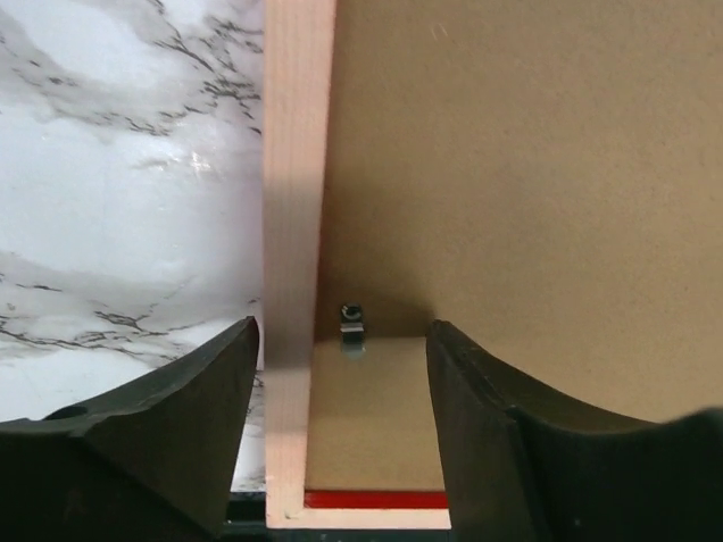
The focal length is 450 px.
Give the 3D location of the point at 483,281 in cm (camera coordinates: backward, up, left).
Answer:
(-15.2, -0.4, -4.2)

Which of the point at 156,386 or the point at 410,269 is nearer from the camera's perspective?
the point at 156,386

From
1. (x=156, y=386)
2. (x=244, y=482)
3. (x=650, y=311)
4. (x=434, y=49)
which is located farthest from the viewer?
(x=244, y=482)

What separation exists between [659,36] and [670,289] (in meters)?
0.084

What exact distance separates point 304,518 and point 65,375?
0.115 metres

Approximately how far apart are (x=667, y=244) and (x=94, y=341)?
0.205 m

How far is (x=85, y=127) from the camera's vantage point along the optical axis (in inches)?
4.95

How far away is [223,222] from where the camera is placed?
14.2cm

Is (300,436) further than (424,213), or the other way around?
(300,436)

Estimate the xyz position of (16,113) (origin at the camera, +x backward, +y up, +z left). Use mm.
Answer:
(-123, 44, 95)

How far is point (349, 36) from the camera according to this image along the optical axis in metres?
0.114

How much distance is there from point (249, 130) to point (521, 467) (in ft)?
0.361

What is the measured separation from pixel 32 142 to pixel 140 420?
0.337 ft

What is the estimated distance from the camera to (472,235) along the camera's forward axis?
0.471ft

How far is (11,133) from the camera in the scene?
4.95 inches

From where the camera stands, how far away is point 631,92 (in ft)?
0.408

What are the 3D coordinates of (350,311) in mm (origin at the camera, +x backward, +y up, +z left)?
(-155, -14, 4)

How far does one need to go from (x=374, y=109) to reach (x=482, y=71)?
1.21 inches

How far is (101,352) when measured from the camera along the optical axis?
16.6 centimetres

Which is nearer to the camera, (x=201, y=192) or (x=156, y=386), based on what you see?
(x=156, y=386)

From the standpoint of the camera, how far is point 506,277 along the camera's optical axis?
151 millimetres

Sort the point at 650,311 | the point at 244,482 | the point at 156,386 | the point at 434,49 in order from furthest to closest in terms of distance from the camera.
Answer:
1. the point at 244,482
2. the point at 650,311
3. the point at 434,49
4. the point at 156,386

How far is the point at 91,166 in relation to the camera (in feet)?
0.431
